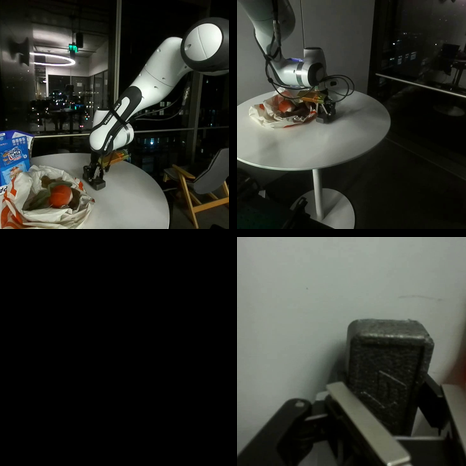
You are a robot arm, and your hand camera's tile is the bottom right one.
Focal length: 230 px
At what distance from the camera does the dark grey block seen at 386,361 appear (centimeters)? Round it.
About 14 cm.
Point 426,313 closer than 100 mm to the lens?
No.
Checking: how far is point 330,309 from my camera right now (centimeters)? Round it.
About 17 cm.
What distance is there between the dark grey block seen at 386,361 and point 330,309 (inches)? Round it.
About 2 in.
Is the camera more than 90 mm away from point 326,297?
Yes.
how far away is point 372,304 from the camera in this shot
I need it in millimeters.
About 167 mm.
